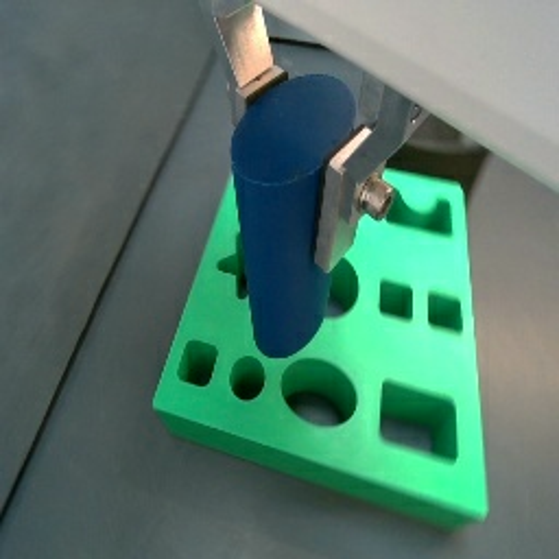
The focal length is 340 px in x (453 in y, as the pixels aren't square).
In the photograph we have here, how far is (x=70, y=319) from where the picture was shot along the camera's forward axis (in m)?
0.316

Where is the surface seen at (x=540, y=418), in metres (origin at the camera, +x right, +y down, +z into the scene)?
(0.225, 0.086, 0.285)

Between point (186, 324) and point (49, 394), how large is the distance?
0.440ft

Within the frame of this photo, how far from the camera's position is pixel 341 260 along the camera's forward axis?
30.6cm

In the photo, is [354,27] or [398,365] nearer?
[354,27]

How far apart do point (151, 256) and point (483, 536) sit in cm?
34.9

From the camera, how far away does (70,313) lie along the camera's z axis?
317mm

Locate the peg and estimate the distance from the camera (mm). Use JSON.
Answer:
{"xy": [287, 230], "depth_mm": 127}

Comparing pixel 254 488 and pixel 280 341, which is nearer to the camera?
pixel 280 341

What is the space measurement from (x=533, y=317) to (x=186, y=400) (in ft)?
1.071

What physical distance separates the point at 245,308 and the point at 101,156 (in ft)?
0.698

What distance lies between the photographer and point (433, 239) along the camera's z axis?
1.010 ft

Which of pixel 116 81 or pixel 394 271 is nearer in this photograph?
pixel 394 271

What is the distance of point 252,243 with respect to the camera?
0.137 m

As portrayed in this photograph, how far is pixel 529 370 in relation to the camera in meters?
0.303

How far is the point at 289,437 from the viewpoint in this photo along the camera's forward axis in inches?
9.24

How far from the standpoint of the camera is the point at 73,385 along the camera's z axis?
307 mm

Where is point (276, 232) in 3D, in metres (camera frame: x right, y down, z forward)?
(0.001, -0.014, 0.128)
